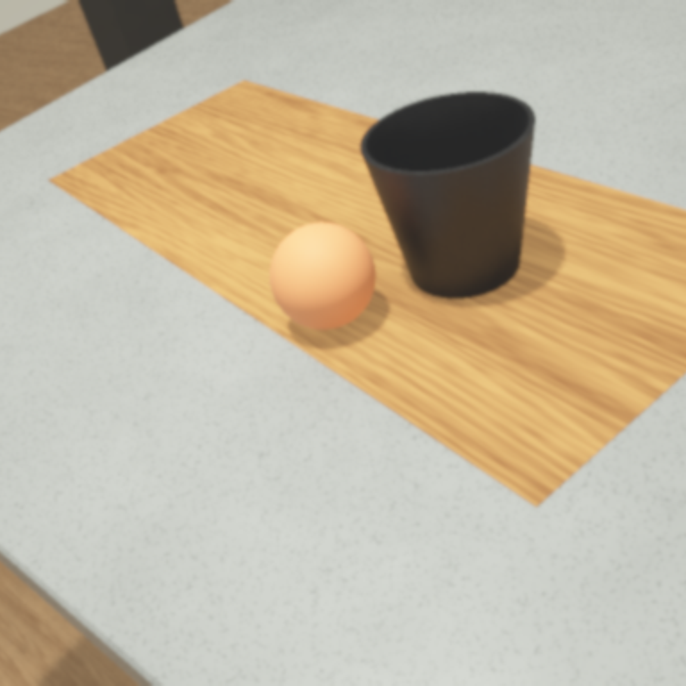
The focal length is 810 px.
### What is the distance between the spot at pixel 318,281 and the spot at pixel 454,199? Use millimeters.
77

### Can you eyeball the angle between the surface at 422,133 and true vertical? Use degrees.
9

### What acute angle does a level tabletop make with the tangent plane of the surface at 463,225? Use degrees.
81

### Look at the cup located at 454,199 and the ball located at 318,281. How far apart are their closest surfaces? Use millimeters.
16

